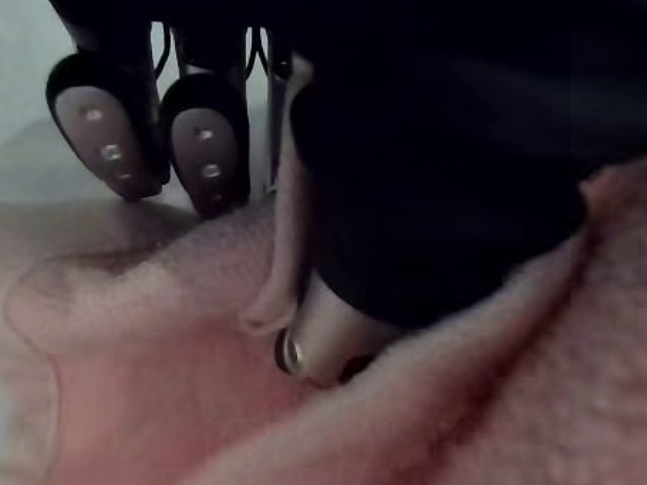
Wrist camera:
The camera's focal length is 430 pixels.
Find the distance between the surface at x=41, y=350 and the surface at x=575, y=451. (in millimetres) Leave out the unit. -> 139
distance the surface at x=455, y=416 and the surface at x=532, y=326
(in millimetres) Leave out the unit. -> 23
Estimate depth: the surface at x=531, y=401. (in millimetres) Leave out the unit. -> 73
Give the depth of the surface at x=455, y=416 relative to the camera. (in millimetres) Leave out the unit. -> 82
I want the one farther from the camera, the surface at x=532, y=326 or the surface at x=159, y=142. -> surface at x=159, y=142
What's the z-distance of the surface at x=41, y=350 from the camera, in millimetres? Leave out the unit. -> 128
